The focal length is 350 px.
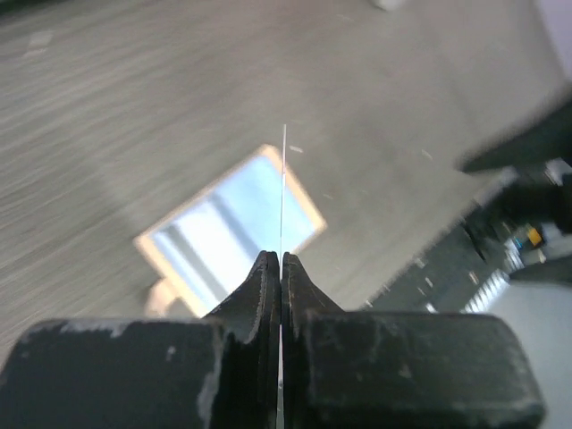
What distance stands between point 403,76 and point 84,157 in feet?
1.213

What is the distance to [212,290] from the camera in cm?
32.4

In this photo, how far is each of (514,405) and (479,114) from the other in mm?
552

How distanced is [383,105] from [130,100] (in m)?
0.282

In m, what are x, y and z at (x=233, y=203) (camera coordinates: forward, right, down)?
(0.333, -0.050, -0.012)

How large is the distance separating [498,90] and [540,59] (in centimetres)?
12.5

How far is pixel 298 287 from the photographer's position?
0.327ft

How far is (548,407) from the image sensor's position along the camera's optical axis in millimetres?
526

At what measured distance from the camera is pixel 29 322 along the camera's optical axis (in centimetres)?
27.1

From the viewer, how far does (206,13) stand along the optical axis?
0.338 metres

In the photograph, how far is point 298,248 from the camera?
367mm

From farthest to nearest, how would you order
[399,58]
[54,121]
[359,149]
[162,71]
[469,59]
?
[469,59] > [399,58] > [359,149] > [162,71] > [54,121]

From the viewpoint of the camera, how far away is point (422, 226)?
44.0 centimetres

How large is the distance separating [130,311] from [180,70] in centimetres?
22.3

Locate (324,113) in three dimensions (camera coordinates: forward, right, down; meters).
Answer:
(0.388, 0.042, -0.113)

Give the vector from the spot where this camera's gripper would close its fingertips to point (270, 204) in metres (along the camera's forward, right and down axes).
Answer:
(0.199, -0.013, -0.030)

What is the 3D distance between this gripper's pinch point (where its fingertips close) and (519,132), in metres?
0.158

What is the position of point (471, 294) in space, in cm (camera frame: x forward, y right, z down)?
(46.8, 24.8, 10.5)

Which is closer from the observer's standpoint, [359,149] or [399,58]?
[359,149]

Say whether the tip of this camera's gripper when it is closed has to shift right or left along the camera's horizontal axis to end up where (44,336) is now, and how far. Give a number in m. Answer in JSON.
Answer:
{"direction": "left", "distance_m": 0.020}

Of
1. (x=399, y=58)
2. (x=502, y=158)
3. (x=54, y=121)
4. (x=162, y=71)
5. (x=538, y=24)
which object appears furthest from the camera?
(x=538, y=24)

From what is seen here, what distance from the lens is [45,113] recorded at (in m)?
0.281

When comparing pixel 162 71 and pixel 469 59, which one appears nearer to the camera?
pixel 162 71

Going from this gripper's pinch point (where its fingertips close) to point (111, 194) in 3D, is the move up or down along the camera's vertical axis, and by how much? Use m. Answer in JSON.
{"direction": "up", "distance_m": 0.037}

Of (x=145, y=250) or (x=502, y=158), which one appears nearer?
(x=502, y=158)

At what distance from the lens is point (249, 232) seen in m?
0.339

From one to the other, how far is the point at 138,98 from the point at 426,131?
0.342m
